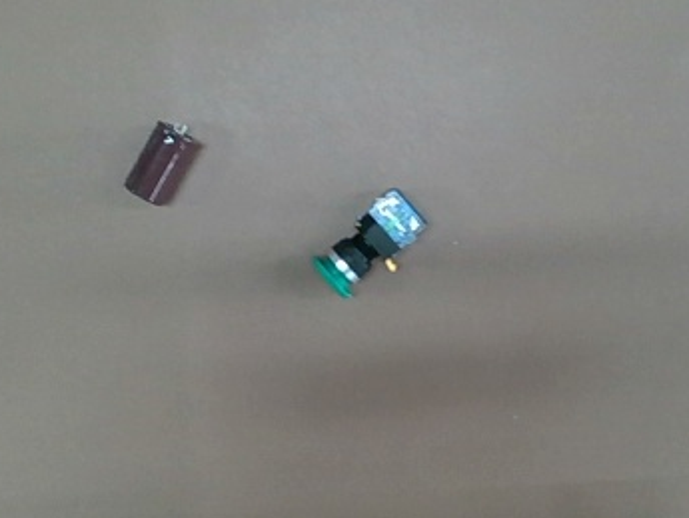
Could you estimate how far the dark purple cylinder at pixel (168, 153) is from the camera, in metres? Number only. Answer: 0.520
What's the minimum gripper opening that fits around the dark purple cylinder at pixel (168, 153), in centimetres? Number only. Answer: 3.3
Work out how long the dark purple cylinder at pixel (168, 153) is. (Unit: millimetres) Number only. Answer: 58
